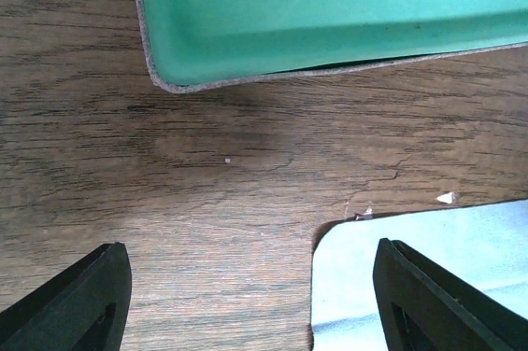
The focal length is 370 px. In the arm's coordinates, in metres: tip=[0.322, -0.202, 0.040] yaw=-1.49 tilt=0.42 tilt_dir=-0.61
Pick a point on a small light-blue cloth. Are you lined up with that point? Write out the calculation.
Small light-blue cloth: pixel (492, 245)
Going straight down, the gripper lands at: (227, 220)
Offset right in the image ~ 0.119 m
Offset up in the image ~ -0.025 m
Image right, in the arm's axes = (cos(yaw), sin(yaw)) = (cos(-1.49), sin(-1.49)) = (0.081, -0.997)
Image up, in the arm's axes = (-sin(yaw), cos(yaw)) = (0.997, 0.081)
Move = offset right * image right + offset up * image up = 0.119 * (0.081, -0.997) + (-0.025) * (0.997, 0.081) = (-0.015, -0.121) m
New position = tip + move = (0.322, -0.202) + (-0.015, -0.121) = (0.307, -0.323) m
Distance to move = sqrt((-0.015)**2 + (-0.121)**2) = 0.122 m
Lined up (within 0.02 m)? 0.122 >= 0.02, so no
